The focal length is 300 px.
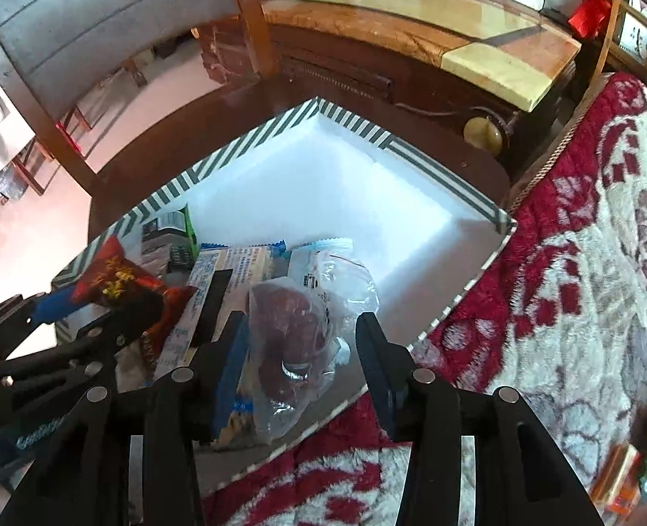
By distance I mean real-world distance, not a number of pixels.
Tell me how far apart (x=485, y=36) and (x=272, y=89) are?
47.6 centimetres

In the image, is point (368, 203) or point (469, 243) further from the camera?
point (368, 203)

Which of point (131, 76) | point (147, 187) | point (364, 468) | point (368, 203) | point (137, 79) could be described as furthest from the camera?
point (131, 76)

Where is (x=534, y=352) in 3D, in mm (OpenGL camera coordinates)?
(160, -68, -174)

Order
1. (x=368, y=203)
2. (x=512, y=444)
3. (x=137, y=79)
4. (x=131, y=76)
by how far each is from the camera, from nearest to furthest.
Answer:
(x=512, y=444)
(x=368, y=203)
(x=137, y=79)
(x=131, y=76)

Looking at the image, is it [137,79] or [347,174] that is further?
[137,79]

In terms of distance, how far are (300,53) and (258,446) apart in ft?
2.672

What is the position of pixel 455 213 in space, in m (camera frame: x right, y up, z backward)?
(0.105, 0.038, -0.216)

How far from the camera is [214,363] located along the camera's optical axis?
3.28 inches

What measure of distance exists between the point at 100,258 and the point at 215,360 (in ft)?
0.393

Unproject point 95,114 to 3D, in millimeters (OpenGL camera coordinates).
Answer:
(-1510, 988, -1357)

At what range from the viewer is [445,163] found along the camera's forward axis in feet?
0.838

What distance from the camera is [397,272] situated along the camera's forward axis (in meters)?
0.203

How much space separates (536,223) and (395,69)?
0.417m

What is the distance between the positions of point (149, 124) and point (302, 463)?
4.948 ft

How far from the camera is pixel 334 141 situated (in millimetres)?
274

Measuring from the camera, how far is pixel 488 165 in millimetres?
249

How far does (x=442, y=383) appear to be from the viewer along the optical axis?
0.247 ft

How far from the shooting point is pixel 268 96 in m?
0.348

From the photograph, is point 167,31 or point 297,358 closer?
point 297,358

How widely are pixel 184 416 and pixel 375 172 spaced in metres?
0.237

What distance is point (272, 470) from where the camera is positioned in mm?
165

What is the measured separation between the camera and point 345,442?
169mm
